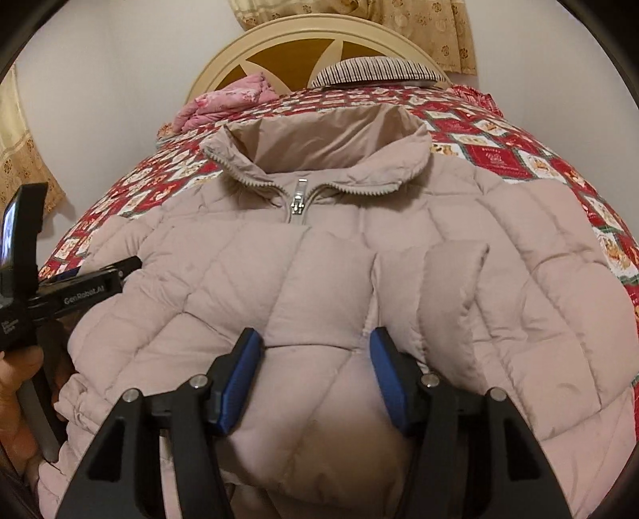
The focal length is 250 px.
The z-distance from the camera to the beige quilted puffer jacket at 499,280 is 10.6 cm.
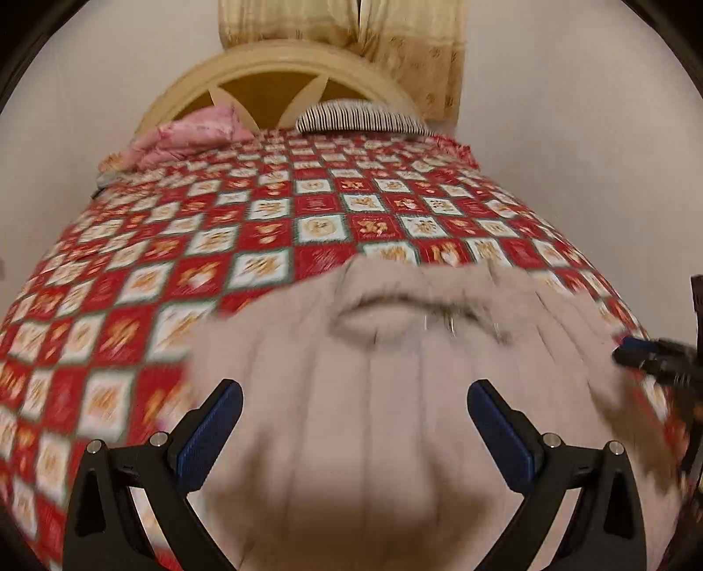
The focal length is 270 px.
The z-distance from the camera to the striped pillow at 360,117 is 100.9 cm.
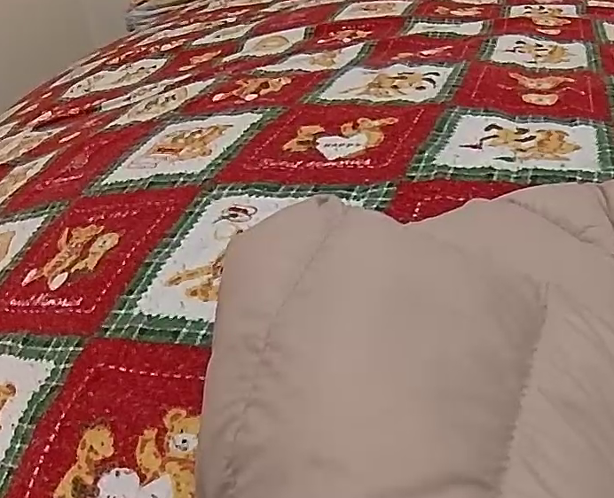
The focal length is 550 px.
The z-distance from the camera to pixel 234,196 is 24.9 cm.
